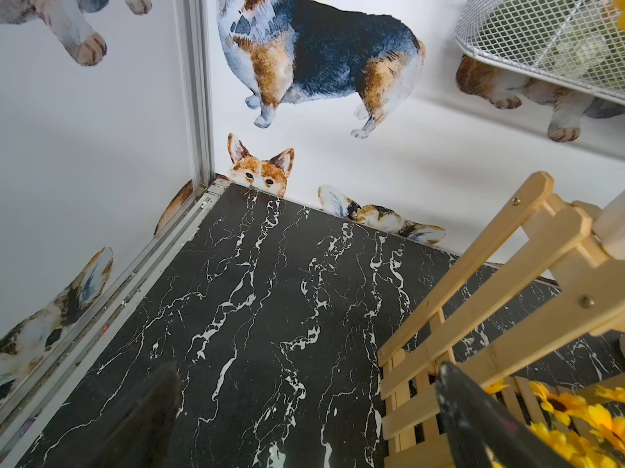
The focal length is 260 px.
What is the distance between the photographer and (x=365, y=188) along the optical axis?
1.810ft

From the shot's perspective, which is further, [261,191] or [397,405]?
[261,191]

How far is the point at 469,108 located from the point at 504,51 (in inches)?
6.18

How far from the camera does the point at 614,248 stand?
0.154m

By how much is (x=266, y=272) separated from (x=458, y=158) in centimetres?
39.3

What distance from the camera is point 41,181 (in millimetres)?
260

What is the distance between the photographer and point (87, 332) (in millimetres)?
336

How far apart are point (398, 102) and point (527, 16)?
194 mm

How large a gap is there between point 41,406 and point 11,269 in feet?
0.480

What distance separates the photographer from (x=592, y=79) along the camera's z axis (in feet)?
0.906

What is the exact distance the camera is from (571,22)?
252 mm

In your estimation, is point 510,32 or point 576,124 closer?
point 510,32

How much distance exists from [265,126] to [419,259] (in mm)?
397

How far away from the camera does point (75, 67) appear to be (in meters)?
0.260

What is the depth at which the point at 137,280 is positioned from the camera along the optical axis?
1.286 ft

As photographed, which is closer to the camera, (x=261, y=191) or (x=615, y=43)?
(x=615, y=43)

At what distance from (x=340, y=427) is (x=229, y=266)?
0.263 meters

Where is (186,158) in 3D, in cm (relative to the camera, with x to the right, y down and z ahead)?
(-25.5, -14.3, 52.0)

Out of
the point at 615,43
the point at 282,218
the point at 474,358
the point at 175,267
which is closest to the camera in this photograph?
the point at 474,358

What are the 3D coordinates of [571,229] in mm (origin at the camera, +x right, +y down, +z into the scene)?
(164, -3, 168)

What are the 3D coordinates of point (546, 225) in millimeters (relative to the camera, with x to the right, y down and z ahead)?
(163, -6, 184)

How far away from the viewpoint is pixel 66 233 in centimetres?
30.7

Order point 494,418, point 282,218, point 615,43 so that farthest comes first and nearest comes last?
1. point 282,218
2. point 615,43
3. point 494,418
